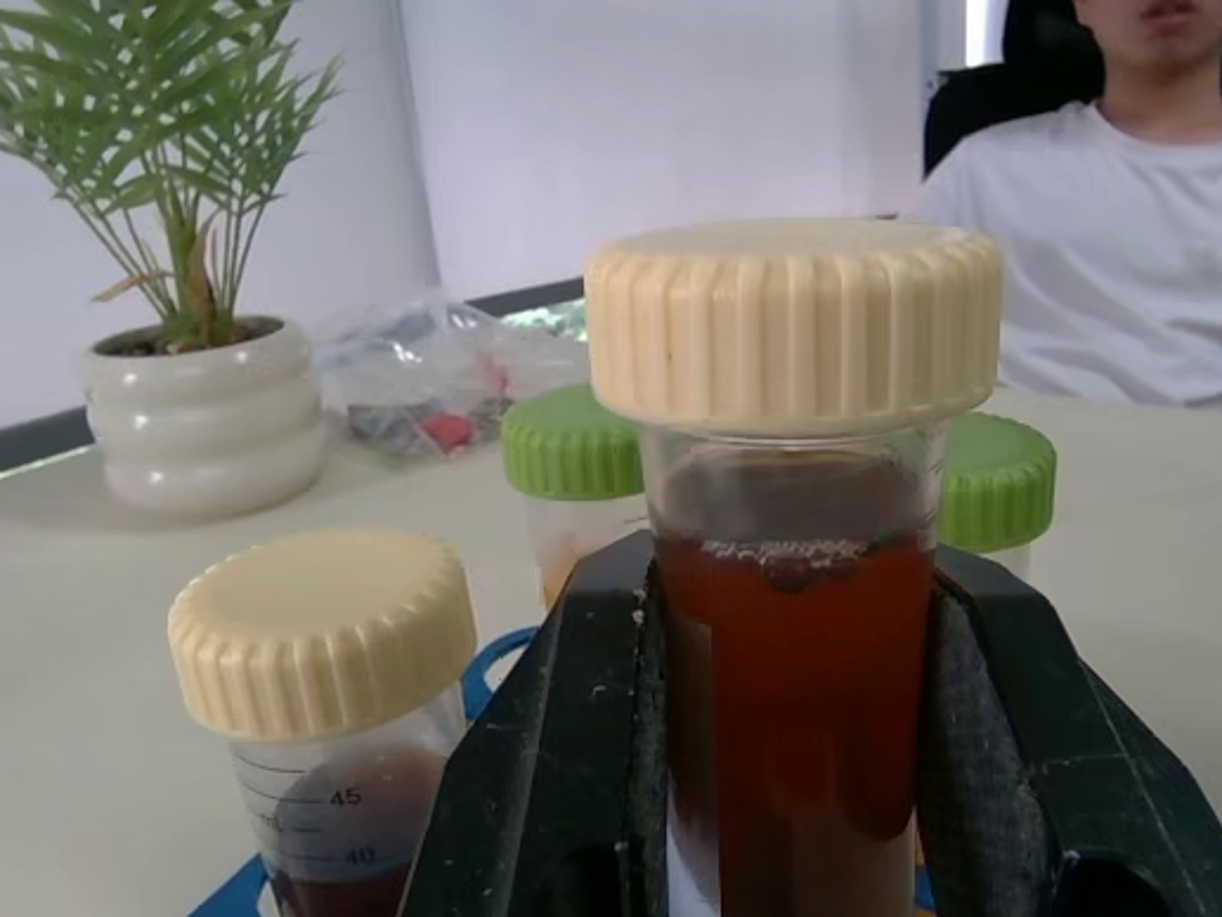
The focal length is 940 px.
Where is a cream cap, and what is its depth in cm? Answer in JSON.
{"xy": [320, 634], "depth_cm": 10.4}
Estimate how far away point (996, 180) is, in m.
0.96
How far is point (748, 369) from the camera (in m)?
0.06
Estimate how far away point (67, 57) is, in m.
0.35
